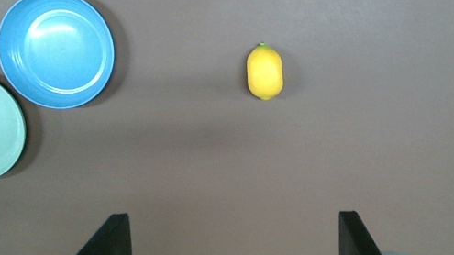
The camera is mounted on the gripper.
- offset to the yellow lemon, gripper frame: right 2 cm, then up 6 cm, then forward 40 cm
